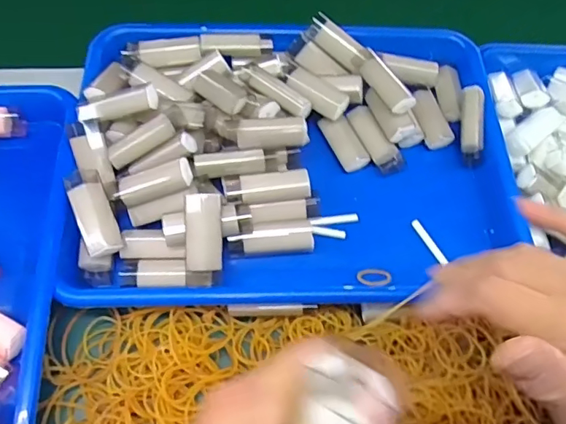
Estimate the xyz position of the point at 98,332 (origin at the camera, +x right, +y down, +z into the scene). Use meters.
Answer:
(-0.123, 0.080, 0.330)

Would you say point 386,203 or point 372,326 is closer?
point 372,326

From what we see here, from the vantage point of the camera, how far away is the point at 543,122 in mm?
399

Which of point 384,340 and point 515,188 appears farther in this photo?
point 515,188

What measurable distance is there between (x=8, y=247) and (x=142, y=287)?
0.344 feet

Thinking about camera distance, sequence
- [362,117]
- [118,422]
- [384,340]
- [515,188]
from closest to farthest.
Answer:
[118,422]
[384,340]
[515,188]
[362,117]

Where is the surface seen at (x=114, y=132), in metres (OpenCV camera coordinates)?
(-0.124, -0.059, 0.367)

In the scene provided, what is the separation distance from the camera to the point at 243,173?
362 millimetres

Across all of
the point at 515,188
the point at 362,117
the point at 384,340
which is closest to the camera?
the point at 384,340

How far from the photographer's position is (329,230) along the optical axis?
363mm

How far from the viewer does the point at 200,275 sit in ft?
1.076

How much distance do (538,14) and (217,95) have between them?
30.87 inches

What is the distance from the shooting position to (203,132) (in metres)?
0.374

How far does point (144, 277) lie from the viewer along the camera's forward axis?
33.1 centimetres

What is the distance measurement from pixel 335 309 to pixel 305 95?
16.6cm

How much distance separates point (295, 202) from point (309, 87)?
9.4cm

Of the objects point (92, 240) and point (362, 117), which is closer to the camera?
point (92, 240)

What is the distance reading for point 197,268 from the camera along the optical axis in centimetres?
32.0

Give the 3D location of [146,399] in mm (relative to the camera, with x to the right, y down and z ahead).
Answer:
(-83, 114, 303)

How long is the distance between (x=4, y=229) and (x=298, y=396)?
0.918ft

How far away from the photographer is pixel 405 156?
1.312 ft

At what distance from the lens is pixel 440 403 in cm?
29.8

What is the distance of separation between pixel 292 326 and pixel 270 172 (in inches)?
4.37
